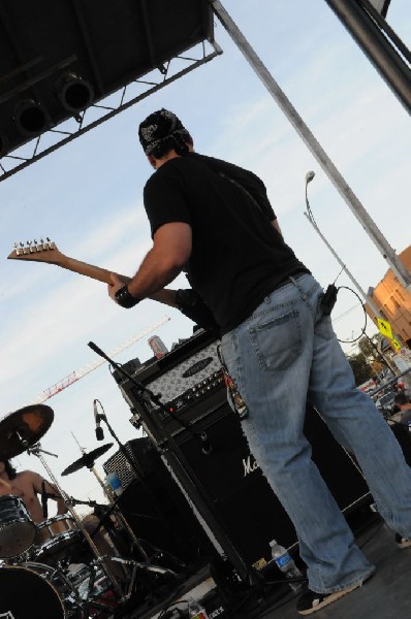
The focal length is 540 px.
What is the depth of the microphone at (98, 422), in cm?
456.2
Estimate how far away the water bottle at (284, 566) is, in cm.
286.9
